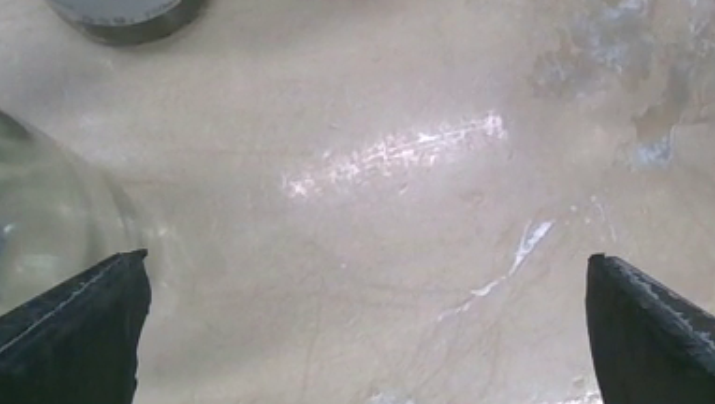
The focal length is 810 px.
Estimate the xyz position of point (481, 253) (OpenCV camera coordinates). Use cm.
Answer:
(5.3, 2.1, 34.2)

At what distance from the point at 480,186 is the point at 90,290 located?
240 mm

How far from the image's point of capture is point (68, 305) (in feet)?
0.391

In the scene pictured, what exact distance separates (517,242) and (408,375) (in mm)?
72

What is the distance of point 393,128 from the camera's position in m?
0.346

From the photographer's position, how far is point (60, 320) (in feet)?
0.377

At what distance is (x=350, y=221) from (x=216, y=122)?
0.070 meters

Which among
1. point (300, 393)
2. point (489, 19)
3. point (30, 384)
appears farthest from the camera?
point (489, 19)

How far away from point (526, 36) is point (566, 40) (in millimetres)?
18

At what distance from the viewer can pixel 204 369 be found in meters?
0.329

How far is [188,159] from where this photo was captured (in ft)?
1.109

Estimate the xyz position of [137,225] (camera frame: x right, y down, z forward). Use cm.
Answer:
(-8.9, 0.9, 33.4)

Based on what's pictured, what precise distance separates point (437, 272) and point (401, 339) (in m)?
0.031

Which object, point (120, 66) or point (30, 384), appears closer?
point (30, 384)

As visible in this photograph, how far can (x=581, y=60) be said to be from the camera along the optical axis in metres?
0.355

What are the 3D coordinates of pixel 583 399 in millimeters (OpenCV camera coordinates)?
(95, 82, 338)

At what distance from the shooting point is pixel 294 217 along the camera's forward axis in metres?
0.338

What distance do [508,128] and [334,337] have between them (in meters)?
0.116

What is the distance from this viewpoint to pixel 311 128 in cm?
34.3

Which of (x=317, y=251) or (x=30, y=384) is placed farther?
(x=317, y=251)

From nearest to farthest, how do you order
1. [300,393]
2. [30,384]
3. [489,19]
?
[30,384] < [300,393] < [489,19]

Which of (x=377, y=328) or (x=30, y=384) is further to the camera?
(x=377, y=328)

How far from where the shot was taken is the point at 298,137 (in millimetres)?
342
